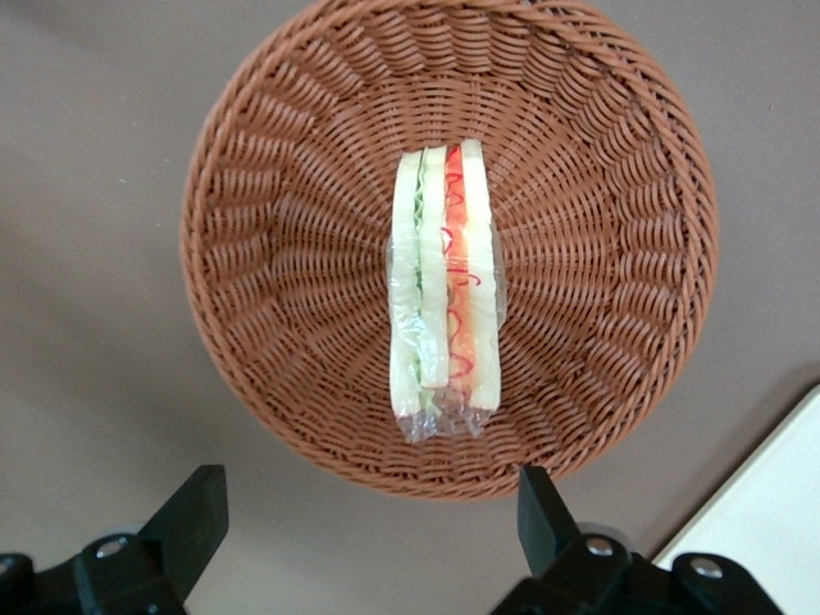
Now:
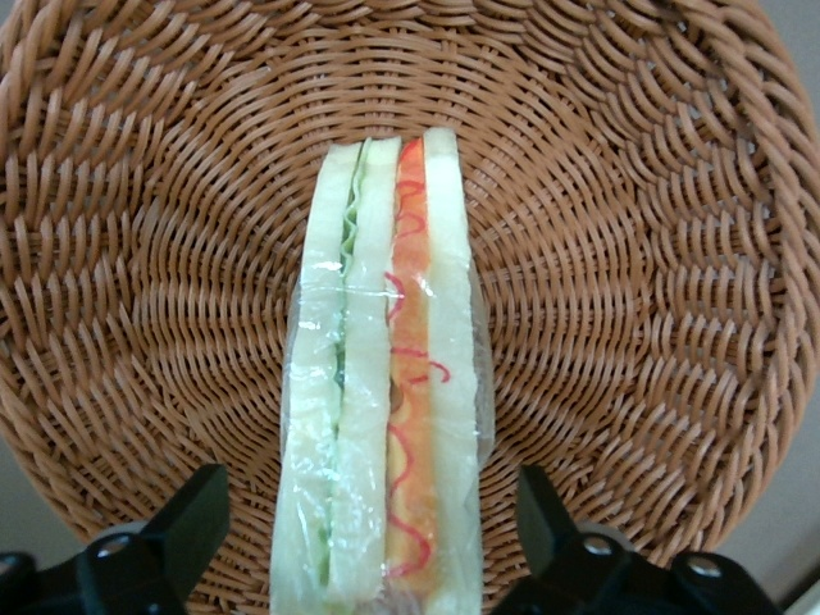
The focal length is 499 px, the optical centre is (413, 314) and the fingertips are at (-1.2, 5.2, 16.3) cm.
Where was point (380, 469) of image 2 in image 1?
[444, 326]
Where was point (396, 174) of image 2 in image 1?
[445, 169]
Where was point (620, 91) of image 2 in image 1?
[585, 109]
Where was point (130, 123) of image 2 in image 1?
[276, 146]
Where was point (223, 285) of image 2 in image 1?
[332, 246]
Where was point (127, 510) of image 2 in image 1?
[276, 394]
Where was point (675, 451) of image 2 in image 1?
[634, 343]
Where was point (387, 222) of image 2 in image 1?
[441, 198]
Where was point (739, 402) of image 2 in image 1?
[669, 304]
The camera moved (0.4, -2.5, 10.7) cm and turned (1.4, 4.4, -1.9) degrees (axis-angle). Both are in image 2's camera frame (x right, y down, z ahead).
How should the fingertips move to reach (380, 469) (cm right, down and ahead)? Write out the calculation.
Same point in image 1: (444, 326)
Lens distortion: small
With the camera's turn undone = (444, 326) rotated by (-1.4, -4.4, 1.9) degrees = (405, 339)
Parallax in y = 339 - 469 = -130 px
Pixels from centre = 339 - 314 = 25 px
Depth = (focal length * move down - pixels from centre * move ahead) / parallax = (499 * (-2.5) - 25 * 10.7) / (-130) = (-1247.5 - 267.5) / (-130) = -1515 / (-130) = 11.7 cm
Right of the camera = (x - centre x) * depth / focal length = (380 - 413) * 11.7 / 499 = -0.8 cm
Down from the camera = (y - centre y) * depth / focal length = (469 - 314) * 11.7 / 499 = 3.6 cm
From the fingertips = (right, down, depth) - fingertips = (-0.8, 3.6, 11.7) - (-1.2, 5.2, 16.3) = (0.4, -1.6, -4.6) cm
Between the fingers? no
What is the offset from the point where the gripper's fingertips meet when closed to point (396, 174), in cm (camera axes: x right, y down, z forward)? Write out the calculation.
Same point in image 1: (445, 169)
Lens distortion: small
With the camera's turn undone = (445, 169) rotated by (-1.4, -4.4, 1.9) degrees = (411, 183)
Parallax in x = 411 - 396 = 15 px
Pixels from centre = 411 - 413 = -2 px
Depth = (focal length * move right - pixels from centre * move ahead) / parallax = (499 * 0.4 - (-2) * 10.7) / 15 = (199.6 - (-21.4)) / 15 = 221 / 15 = 14.7 cm
Right of the camera = (x - centre x) * depth / focal length = (396 - 413) * 14.7 / 499 = -0.5 cm
Down from the camera = (y - centre y) * depth / focal length = (174 - 314) * 14.7 / 499 = -4.1 cm
From the fingertips = (right, down, depth) - fingertips = (-0.5, -4.1, 14.7) - (-1.2, 5.2, 16.3) = (0.7, -9.3, -1.6) cm
Between the fingers? no
